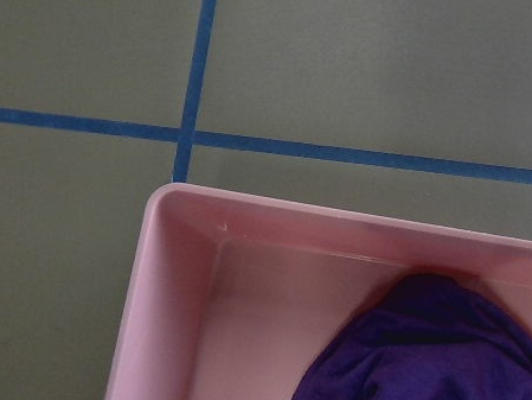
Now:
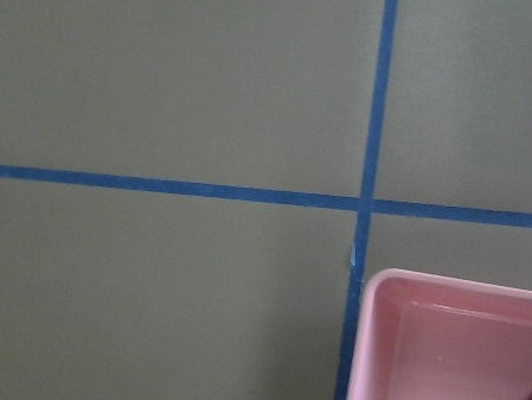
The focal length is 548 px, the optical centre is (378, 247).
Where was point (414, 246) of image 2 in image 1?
[234, 178]
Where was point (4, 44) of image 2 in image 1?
out of view
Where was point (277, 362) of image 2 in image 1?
[87, 297]
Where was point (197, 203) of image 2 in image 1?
[3, 130]
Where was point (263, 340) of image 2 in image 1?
[72, 274]
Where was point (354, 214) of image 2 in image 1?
[174, 145]
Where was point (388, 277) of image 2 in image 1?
[172, 190]
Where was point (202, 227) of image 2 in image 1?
[7, 155]
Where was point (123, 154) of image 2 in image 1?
out of view
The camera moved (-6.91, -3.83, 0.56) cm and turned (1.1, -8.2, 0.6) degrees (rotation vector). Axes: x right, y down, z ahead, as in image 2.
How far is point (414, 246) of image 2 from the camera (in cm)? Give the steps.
In image 1: (234, 178)
Lens distortion: small
With the camera's turn undone = (234, 178) rotated by (-1.1, 8.2, -0.6) degrees = (315, 191)
Parallax in x = 315 - 414 = -99 px
Pixels from centre = 315 - 378 = -63 px
Depth = (focal length · move right - pixels from centre · move ahead) / parallax = (548 · (-6.91) - (-63) · 0.56) / (-99) = (-3786.68 - (-35.28)) / (-99) = -3751.4 / (-99) = 37.9 cm
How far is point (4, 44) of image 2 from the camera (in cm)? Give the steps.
In image 1: out of view, so can't triangulate
Depth ≈ 45.3 cm
